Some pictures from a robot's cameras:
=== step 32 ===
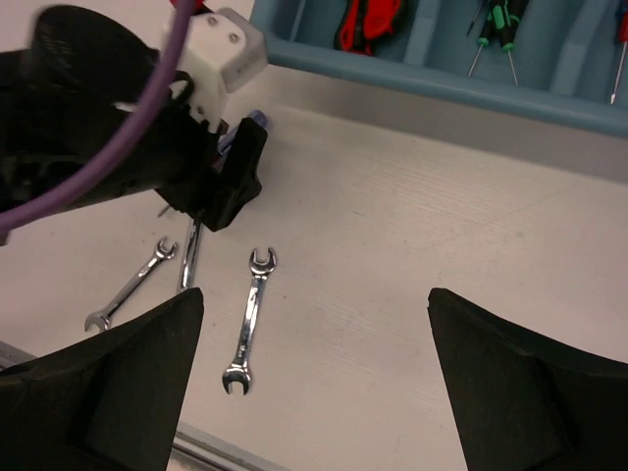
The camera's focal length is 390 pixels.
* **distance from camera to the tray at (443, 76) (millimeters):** 281
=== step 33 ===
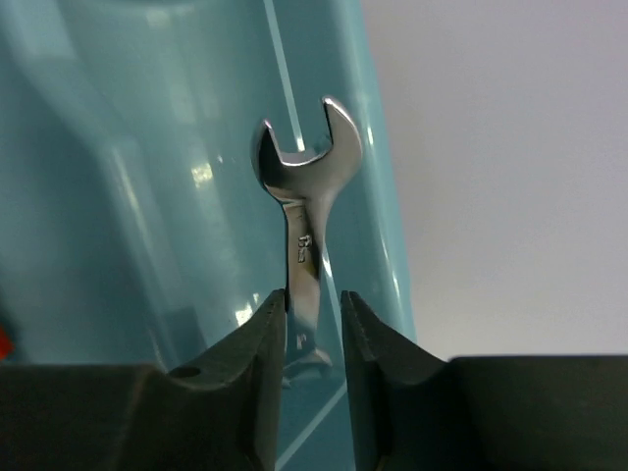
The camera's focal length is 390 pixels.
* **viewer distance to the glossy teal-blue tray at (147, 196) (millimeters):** 123
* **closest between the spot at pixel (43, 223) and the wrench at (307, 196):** wrench at (307, 196)
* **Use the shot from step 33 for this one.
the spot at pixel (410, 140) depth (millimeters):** 266
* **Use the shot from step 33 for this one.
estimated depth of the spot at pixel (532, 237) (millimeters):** 243
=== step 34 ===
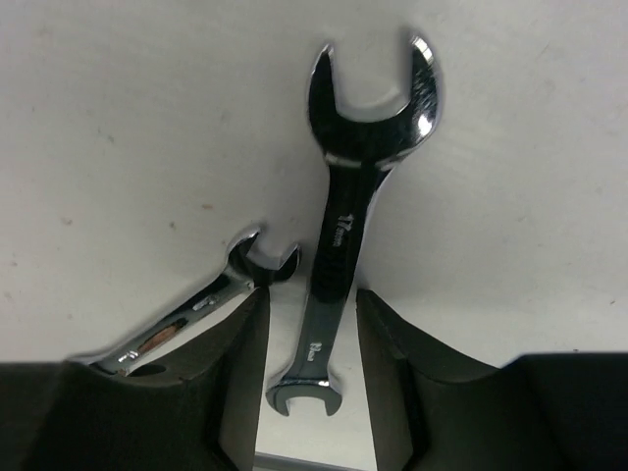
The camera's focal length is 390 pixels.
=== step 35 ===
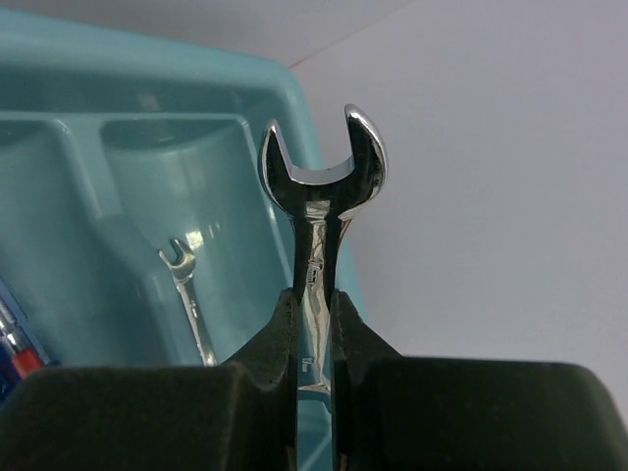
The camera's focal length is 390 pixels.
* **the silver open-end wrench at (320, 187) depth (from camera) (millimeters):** 110
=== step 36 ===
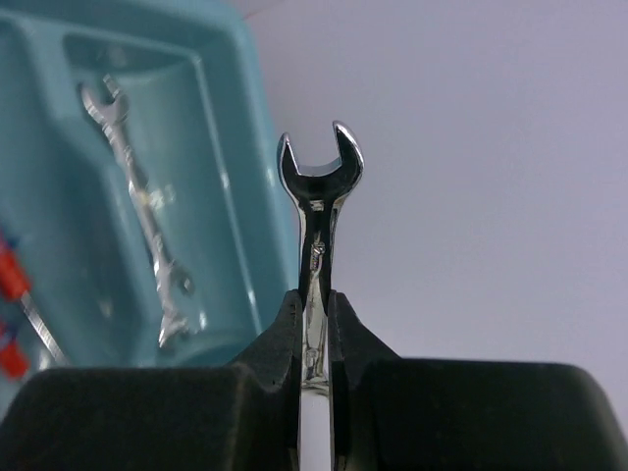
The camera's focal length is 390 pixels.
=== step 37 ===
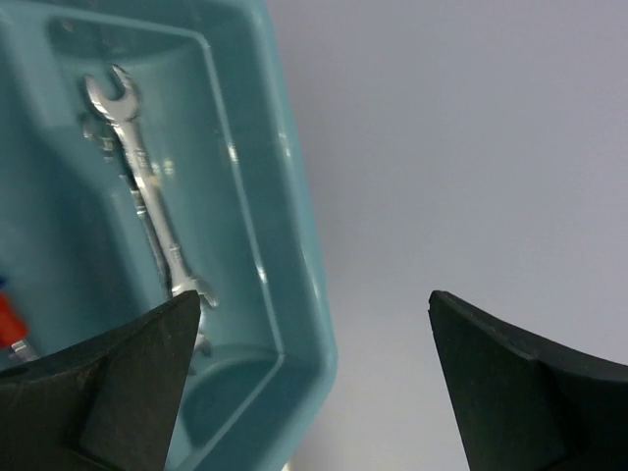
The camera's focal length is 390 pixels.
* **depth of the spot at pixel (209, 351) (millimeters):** 295
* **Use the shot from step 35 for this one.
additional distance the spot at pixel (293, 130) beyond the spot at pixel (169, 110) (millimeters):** 44
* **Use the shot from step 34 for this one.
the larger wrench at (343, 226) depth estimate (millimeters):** 124
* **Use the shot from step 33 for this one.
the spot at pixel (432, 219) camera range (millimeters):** 275
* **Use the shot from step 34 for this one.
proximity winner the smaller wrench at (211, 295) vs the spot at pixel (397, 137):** spot at pixel (397, 137)
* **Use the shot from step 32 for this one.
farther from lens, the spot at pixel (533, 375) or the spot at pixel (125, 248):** spot at pixel (125, 248)
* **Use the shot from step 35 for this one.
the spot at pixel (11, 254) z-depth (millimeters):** 179
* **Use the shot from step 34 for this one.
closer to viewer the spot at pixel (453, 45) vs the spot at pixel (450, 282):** spot at pixel (453, 45)
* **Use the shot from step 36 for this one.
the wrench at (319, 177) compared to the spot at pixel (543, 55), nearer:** wrench at (319, 177)
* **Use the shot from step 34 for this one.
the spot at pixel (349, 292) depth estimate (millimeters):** 146
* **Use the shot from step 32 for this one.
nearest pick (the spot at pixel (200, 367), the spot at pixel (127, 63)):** spot at pixel (127, 63)
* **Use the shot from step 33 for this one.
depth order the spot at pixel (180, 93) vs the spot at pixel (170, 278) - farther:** spot at pixel (180, 93)
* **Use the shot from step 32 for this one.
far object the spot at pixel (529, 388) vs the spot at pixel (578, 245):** spot at pixel (578, 245)
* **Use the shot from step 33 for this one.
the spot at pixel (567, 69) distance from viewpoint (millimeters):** 206
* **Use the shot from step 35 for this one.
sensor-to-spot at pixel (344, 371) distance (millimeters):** 72
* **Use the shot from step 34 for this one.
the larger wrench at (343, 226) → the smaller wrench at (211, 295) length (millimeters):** 60
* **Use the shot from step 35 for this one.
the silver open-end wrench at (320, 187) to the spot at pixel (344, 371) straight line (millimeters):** 55
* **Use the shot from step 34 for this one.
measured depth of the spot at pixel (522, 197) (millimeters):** 117
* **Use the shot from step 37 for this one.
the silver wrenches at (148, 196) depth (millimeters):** 252
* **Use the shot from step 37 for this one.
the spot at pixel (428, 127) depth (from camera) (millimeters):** 293
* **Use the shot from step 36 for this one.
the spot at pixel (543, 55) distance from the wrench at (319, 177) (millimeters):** 257
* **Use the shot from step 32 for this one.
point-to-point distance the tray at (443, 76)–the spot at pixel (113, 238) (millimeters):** 378
